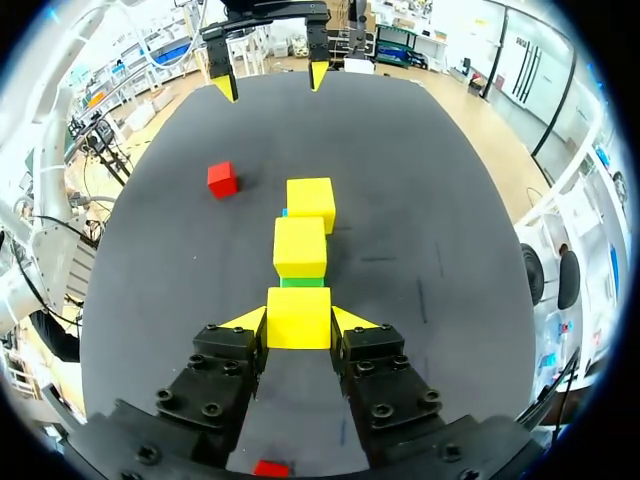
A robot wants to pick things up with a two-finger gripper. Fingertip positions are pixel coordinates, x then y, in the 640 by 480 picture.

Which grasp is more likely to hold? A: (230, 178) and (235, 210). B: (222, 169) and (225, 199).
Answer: B

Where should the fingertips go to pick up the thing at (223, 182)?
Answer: [[206, 189], [244, 178]]

